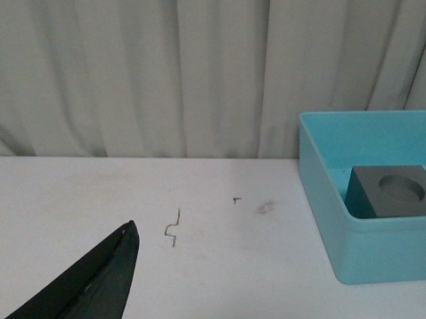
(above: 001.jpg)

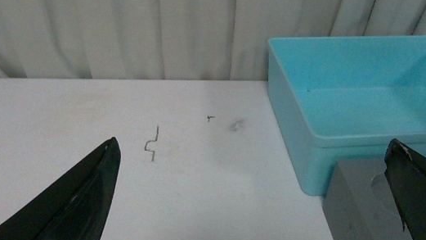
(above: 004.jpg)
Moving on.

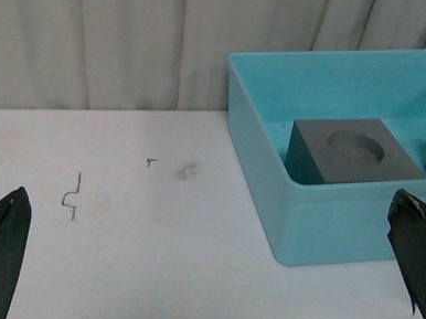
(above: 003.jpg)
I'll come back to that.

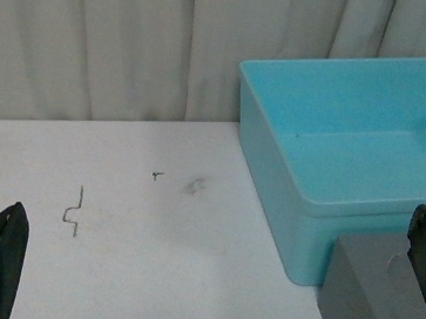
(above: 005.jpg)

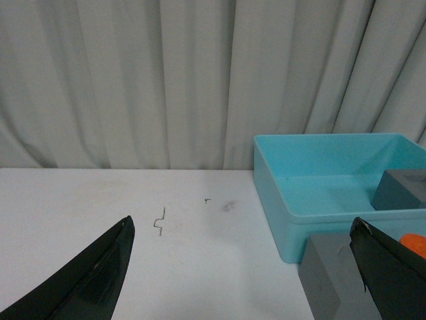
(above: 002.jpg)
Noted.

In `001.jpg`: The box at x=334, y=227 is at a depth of 383 millimetres.
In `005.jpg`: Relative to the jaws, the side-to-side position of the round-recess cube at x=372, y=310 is 117 millimetres right.
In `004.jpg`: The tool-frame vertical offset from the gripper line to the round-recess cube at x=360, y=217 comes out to 181 millimetres down.
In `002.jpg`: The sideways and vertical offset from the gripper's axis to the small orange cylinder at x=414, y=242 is 240 millimetres right and 177 millimetres down.
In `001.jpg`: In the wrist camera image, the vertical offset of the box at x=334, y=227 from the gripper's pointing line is 193 millimetres down.
